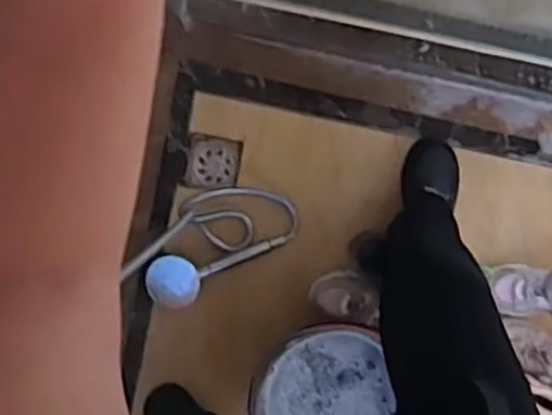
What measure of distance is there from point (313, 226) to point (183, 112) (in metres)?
0.313

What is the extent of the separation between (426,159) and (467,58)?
7.23 inches

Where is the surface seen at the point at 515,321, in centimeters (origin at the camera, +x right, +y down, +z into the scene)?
(42.7, 20.2, 136.3)

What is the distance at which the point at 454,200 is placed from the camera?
1349 millimetres

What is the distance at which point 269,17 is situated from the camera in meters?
1.258

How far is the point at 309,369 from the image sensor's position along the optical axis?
4.149 feet

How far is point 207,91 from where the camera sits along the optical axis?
1.375m

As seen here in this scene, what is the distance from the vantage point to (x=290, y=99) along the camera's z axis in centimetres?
139.6

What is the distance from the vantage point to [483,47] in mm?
1305

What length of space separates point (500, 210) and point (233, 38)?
1.873ft

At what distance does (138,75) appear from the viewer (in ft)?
1.089

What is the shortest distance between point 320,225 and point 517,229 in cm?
36.0

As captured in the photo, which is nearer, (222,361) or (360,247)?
(360,247)

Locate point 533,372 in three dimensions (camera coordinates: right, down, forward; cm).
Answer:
(44.6, 28.5, 132.6)

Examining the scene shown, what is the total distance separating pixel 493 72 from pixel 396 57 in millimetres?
192

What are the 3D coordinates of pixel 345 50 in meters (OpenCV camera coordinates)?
(0.120, -0.272, 1.326)

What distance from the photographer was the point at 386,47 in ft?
4.130

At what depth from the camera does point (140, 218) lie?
1.384 m

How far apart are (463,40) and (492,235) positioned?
0.356 meters
